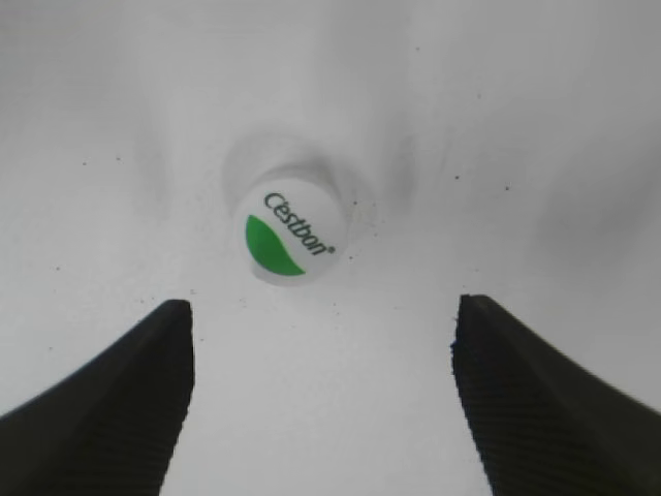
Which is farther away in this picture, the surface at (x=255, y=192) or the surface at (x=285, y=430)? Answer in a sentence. Comparing the surface at (x=285, y=430) and the surface at (x=255, y=192), the more distant object is the surface at (x=285, y=430).
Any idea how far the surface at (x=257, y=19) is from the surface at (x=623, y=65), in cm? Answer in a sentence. In the real scene, the surface at (x=257, y=19) and the surface at (x=623, y=65) are separated by 9.3 centimetres, point to point.
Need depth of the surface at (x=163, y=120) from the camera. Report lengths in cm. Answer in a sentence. The surface at (x=163, y=120) lies at roughly 13.3 centimetres from the camera.
